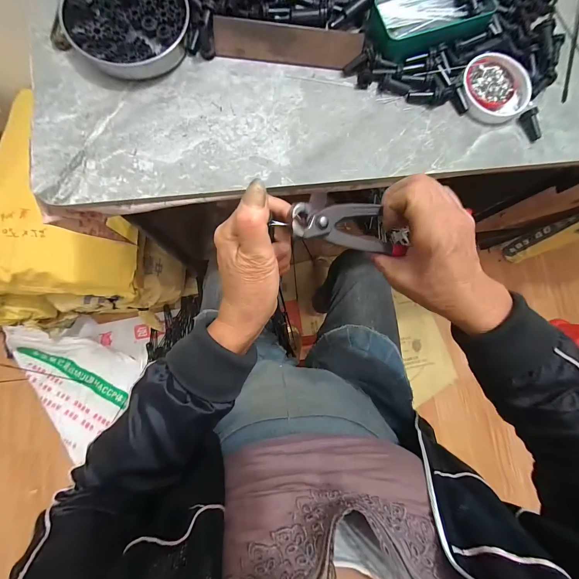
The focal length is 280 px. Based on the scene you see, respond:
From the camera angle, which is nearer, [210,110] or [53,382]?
[210,110]

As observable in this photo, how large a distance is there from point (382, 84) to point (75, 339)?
45.60 inches

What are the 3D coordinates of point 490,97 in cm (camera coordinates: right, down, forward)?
(26.4, -25.3, 36.4)

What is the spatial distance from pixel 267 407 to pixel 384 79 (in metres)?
0.437

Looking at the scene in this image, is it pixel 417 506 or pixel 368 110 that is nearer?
pixel 417 506

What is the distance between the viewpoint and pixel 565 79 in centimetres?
39.1

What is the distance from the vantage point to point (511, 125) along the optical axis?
368 mm

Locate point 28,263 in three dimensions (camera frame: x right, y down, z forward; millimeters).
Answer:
(-663, -65, 703)

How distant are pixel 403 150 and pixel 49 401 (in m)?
1.305

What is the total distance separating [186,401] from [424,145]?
0.402 meters

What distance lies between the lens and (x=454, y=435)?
1.072 metres

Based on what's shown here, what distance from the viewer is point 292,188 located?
1.123ft

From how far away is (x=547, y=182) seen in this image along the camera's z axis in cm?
59.3

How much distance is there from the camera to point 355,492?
21.2cm

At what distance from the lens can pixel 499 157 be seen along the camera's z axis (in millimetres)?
362

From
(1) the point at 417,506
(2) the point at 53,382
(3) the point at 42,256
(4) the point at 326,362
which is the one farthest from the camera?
(2) the point at 53,382

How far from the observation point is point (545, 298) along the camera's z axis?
1203 mm

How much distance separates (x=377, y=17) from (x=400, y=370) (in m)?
0.500

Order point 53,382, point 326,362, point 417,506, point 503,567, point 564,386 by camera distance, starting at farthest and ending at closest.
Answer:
1. point 53,382
2. point 326,362
3. point 564,386
4. point 417,506
5. point 503,567

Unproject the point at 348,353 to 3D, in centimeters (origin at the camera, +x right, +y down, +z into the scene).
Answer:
(10.4, 11.4, 48.9)

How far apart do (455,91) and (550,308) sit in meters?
1.250

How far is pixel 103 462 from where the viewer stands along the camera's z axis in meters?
0.233

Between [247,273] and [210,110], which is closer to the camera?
[247,273]
